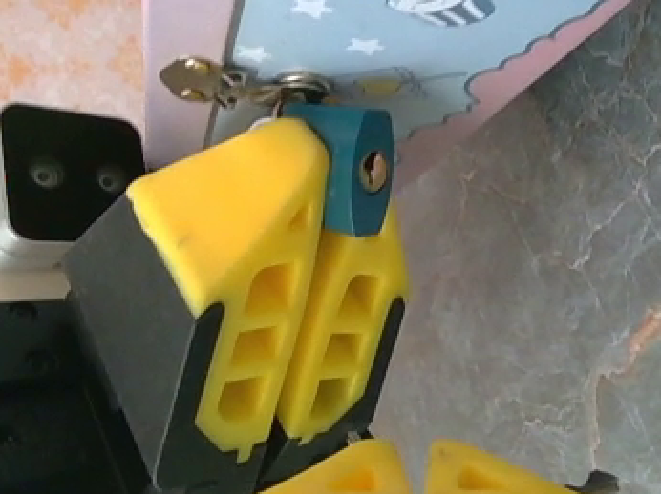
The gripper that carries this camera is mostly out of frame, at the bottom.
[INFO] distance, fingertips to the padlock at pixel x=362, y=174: 0.065m
